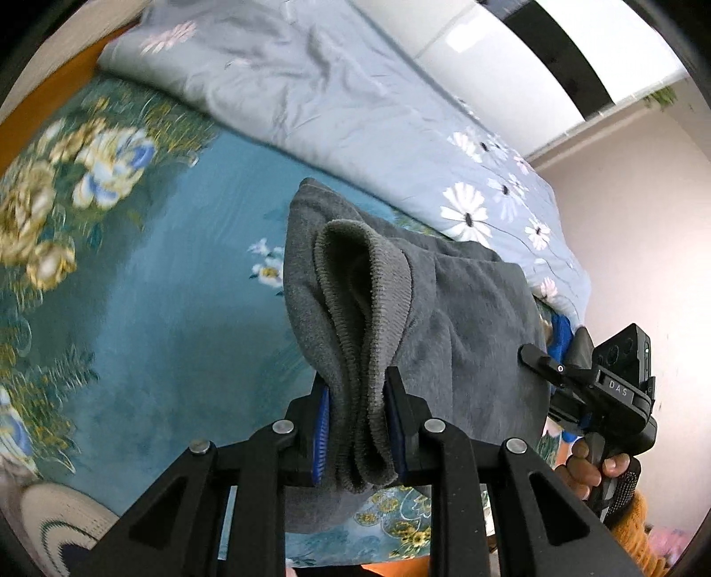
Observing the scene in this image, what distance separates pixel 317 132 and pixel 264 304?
14.81 inches

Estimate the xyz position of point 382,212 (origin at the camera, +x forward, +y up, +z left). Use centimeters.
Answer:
(55.6, 18.9, -5.8)

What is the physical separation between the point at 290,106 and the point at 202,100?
20.3 centimetres

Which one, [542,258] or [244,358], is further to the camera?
[542,258]

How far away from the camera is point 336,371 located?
10.5 cm

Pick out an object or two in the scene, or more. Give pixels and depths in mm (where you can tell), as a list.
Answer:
- teal floral bedspread (177, 289): 323 mm
- soft grey knitted garment (467, 320)
- pale blue daisy-print quilt (337, 102): 522 mm

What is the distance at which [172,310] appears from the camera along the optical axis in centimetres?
31.3

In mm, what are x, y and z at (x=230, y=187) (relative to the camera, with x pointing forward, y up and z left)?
(403, 196, 215)

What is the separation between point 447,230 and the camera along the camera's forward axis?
0.604 m

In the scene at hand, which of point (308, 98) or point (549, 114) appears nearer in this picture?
point (308, 98)

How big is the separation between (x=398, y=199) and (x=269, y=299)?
35.9cm

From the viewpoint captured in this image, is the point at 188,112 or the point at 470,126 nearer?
the point at 188,112

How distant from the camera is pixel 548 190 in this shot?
3.802 feet

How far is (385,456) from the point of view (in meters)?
0.097

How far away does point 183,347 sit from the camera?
0.309 m

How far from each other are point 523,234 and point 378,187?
533mm

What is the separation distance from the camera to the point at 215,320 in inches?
13.47

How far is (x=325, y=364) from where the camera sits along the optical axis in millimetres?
106
